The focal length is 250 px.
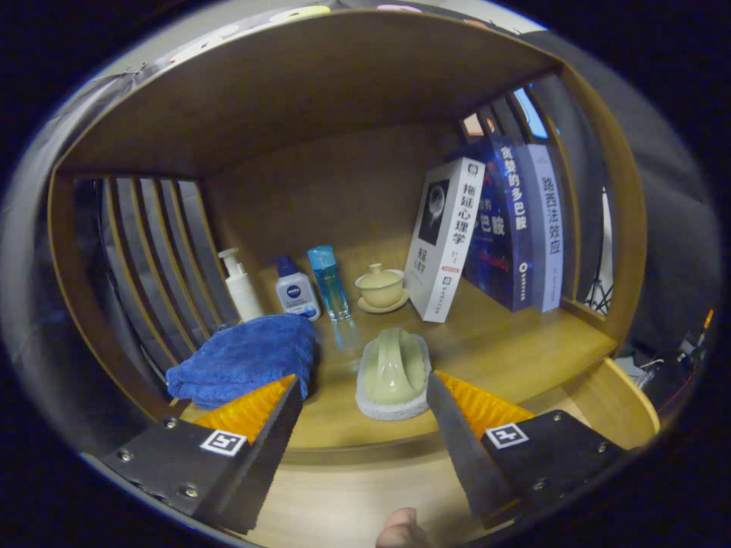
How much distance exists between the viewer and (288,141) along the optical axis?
14.65 inches

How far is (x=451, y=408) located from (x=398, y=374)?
9.9 cm

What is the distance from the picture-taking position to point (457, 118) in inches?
14.71

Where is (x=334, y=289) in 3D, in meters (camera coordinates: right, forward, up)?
(-0.049, 0.396, -0.028)

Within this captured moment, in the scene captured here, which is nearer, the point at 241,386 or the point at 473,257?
the point at 241,386

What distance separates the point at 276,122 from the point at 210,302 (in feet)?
1.132

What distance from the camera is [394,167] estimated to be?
422mm

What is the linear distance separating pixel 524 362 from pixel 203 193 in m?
0.603

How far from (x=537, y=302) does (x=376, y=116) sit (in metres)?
0.416

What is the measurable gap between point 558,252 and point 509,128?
0.213 meters

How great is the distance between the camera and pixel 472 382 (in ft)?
0.683

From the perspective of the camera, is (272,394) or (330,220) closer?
(272,394)

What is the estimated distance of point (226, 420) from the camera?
3.08 inches

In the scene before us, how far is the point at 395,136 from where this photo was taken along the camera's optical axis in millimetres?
402

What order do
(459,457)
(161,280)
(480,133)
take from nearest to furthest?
(459,457)
(161,280)
(480,133)

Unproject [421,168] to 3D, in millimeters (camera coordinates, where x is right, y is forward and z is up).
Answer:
(105, 425, 229)

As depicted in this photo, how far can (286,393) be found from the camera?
0.114 m

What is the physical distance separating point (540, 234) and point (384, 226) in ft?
0.916

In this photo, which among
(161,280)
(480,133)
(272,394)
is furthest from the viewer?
(480,133)

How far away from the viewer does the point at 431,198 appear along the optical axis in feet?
1.239

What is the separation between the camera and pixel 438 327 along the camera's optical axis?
0.326 m

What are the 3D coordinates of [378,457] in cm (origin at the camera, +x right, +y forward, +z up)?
(1.1, 14.8, -16.9)

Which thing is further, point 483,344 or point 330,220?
point 330,220
